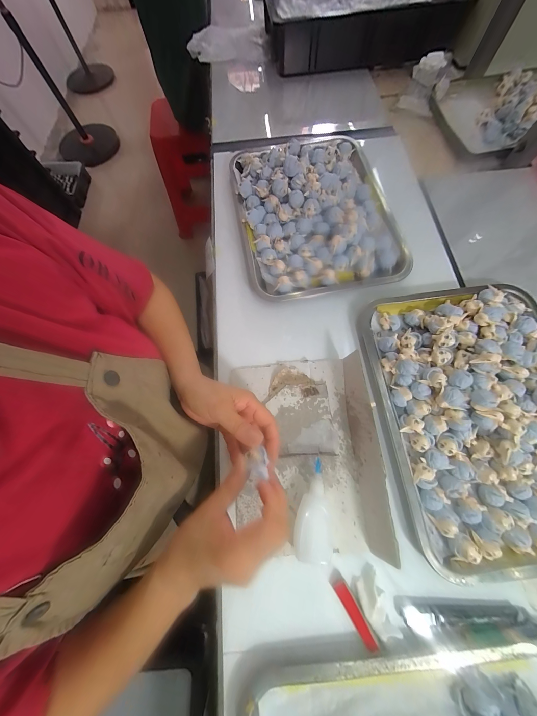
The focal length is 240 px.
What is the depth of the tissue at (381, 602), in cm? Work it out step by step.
Edges: (366, 561), (398, 639)
Physical size ≈ 9.1 cm
Size in the image = √((398 - 366)² + (639 - 561)²) = 84 px
Depth = focal length × physical size / size in the image = 240 × 9.1 / 84 = 26.0 cm
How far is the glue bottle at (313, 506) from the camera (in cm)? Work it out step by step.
Edges: (315, 459), (325, 568)
Physical size ≈ 13.1 cm
Size in the image = √((325 - 315)² + (568 - 459)²) = 109 px
Depth = focal length × physical size / size in the image = 240 × 13.1 / 109 = 28.8 cm
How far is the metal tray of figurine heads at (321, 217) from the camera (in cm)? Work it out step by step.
Edges: (242, 245), (393, 216)
Physical size ≈ 26.9 cm
Size in the image = √((393 - 242)² + (245 - 216)²) = 154 px
Depth = focal length × physical size / size in the image = 240 × 26.9 / 154 = 41.9 cm
